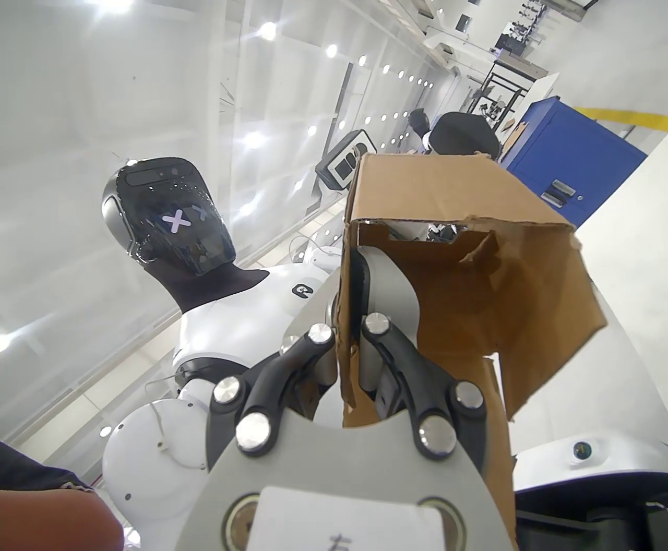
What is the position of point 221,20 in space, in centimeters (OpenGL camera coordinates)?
(-159.0, 307.8, -291.7)

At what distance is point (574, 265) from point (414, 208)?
0.066m

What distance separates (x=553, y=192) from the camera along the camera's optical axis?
1090 millimetres

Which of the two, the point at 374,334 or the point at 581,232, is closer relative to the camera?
the point at 374,334

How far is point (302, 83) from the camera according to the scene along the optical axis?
14.347 ft

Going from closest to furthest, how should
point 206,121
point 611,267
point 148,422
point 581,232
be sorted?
point 148,422 → point 611,267 → point 581,232 → point 206,121

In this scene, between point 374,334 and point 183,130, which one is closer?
point 374,334

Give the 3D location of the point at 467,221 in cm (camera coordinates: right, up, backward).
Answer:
(4.4, 1.4, -8.8)

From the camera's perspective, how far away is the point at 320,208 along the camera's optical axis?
6476mm

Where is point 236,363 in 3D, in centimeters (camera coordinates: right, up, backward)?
(-14.4, -13.6, -32.4)

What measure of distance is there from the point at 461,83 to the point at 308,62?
4404 mm

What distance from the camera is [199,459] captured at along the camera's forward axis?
0.806ft

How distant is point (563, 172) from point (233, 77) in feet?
13.550

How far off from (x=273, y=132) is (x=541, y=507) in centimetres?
514.4

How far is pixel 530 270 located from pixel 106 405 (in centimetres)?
535.4

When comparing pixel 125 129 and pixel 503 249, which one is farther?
pixel 125 129

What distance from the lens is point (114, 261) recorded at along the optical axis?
320.1cm

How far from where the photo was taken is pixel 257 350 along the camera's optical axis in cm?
33.4

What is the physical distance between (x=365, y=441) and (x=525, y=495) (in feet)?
3.374

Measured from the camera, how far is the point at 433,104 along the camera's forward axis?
22.757ft

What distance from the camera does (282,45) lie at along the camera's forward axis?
371.4cm

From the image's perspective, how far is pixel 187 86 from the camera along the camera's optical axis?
300.4 cm

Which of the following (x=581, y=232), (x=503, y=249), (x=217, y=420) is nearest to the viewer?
(x=217, y=420)
